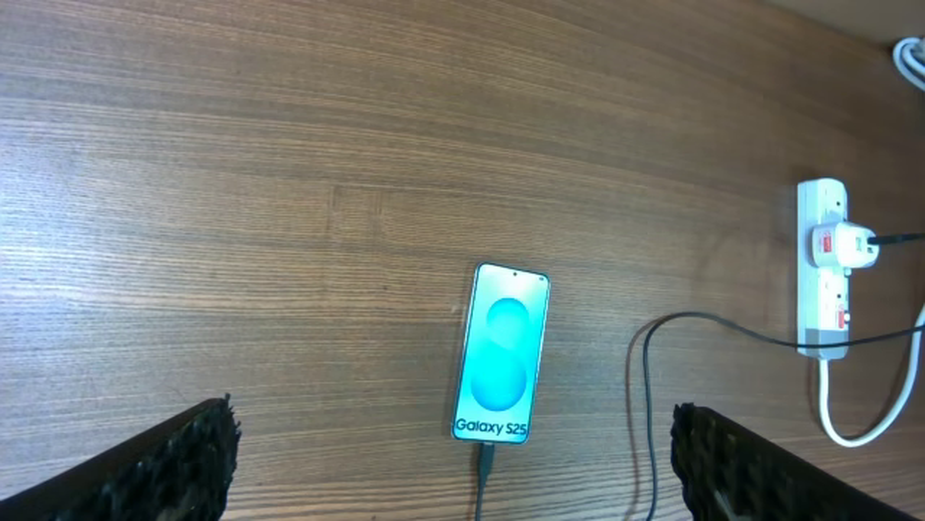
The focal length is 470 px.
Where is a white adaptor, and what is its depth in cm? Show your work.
Location: (833, 248)
Edge pixels: (837, 181), (837, 342)
Size in pixels = 342 − 181 = 161 px
Actual size ≈ 18.5 cm
Depth = focal length × actual size ÷ size in pixels = 470 × 18.5 ÷ 161 = 54.0 cm
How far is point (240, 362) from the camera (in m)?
0.330
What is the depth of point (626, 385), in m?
0.447
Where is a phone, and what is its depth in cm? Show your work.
Location: (506, 326)
Edge pixels: (489, 440), (513, 268)
Size in pixels = √((513 − 489)² + (440 − 268)²) = 174 px
Actual size ≈ 14.4 cm
Depth = focal length × actual size ÷ size in pixels = 470 × 14.4 ÷ 174 = 38.9 cm
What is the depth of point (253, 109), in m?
0.345
